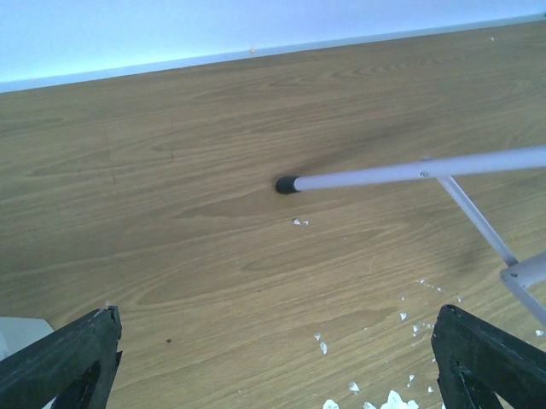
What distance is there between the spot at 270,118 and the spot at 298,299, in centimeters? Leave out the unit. 22.4
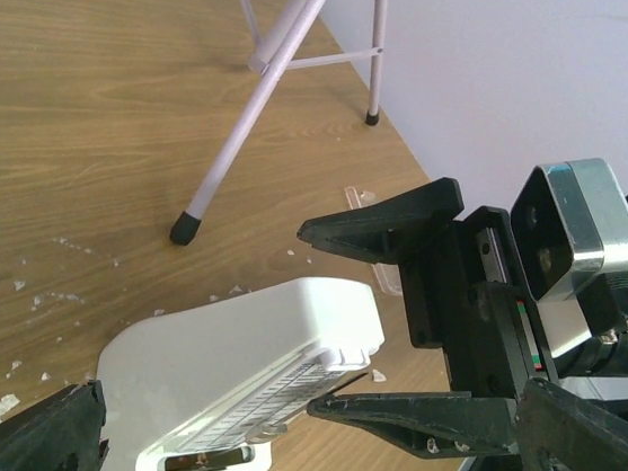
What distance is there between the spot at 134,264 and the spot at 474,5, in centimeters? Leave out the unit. 59.6
